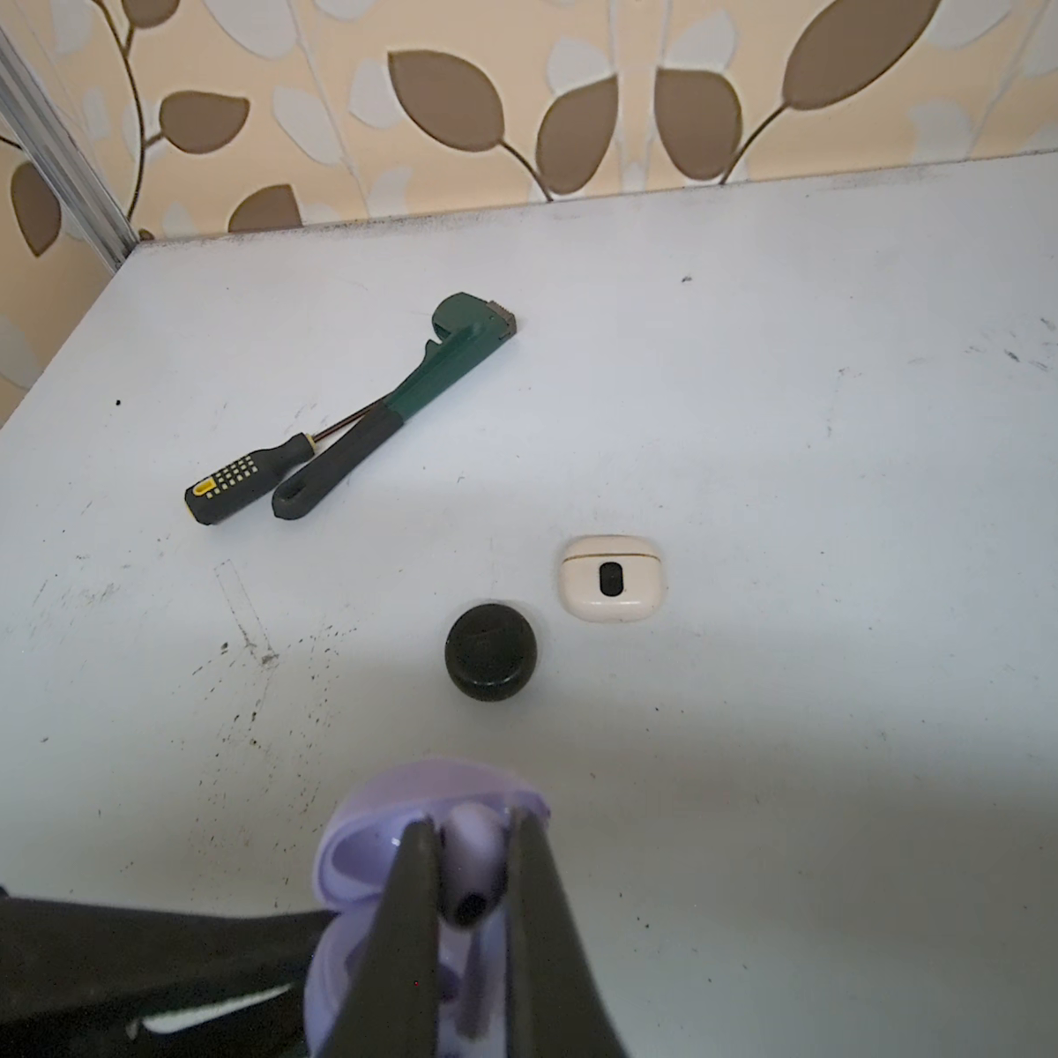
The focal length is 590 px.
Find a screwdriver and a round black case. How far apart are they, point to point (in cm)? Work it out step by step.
Screwdriver: pixel (243, 481), depth ~ 40.5 cm
Round black case: pixel (490, 653), depth ~ 30.8 cm
Offset across the image ~ 18.8 cm
Depth offset = 40.5 - 30.8 = 9.7 cm
Distance = sqrt(offset across the image**2 + depth offset**2) = sqrt(18.8**2 + 9.7**2) = 21.2 cm
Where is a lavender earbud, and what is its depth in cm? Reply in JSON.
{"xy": [473, 860], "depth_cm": 10.2}
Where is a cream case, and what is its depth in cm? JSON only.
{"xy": [609, 578], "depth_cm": 31.2}
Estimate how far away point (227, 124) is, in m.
0.594
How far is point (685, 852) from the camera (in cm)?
26.0
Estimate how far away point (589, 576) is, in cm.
31.7
